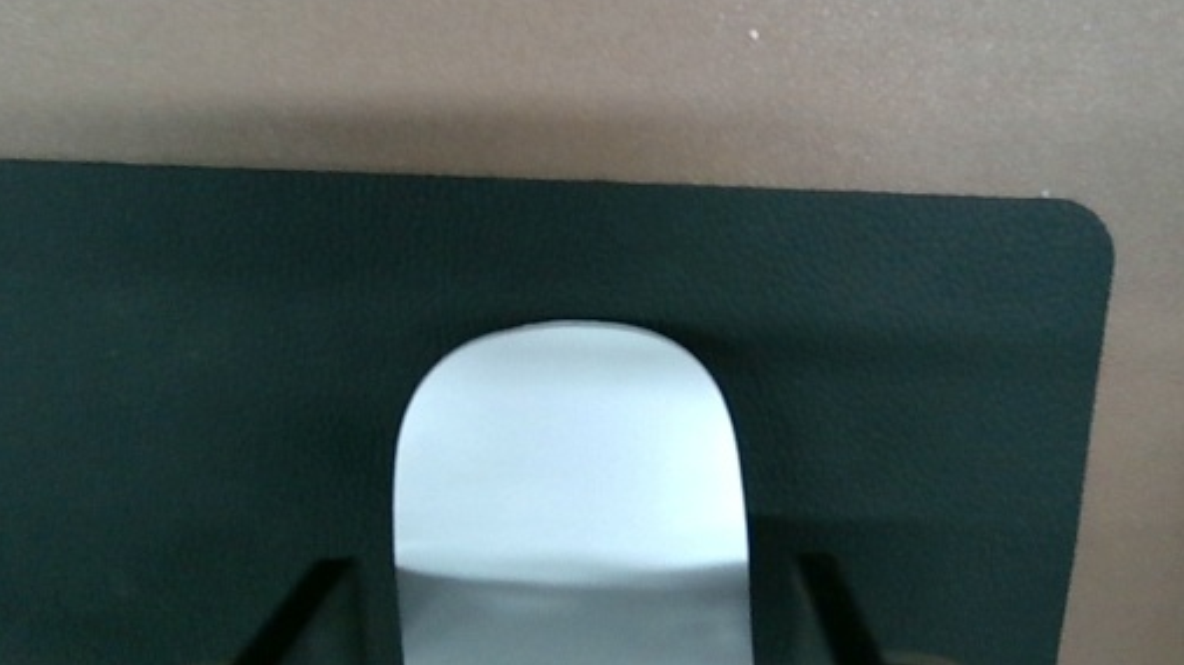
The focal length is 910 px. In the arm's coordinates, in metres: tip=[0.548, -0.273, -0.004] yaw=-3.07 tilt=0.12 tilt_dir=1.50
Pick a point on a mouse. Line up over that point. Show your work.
Mouse: pixel (570, 542)
Where the gripper would land: (578, 587)
Error right in the image ≈ 0.001 m
Error up in the image ≈ 0.018 m
Image right, in the arm's axes = (cos(yaw), sin(yaw)) = (cos(-3.07), sin(-3.07)) = (-0.997, -0.072)
Image up, in the arm's axes = (-sin(yaw), cos(yaw)) = (0.072, -0.997)
Move = error right × image right + error up × image up = 0.001 × (-0.997, -0.072) + 0.018 × (0.072, -0.997) = (0.000, -0.018) m
New position = tip + move = (0.548, -0.273) + (0.000, -0.018) = (0.548, -0.291) m
Length of the move = √(0.000² + (-0.018)²) = 0.018 m
Already lined up (within 0.02 m)? 0.018 < 0.02, so yes
